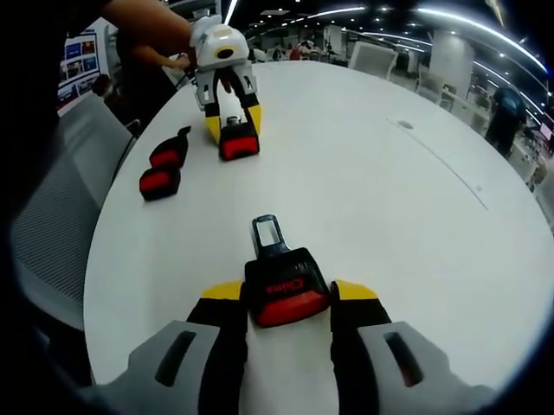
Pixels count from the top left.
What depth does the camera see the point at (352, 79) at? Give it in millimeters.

666

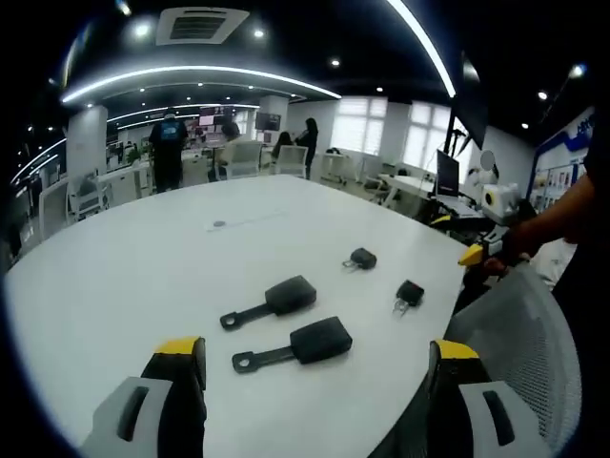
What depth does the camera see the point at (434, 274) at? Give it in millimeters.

457

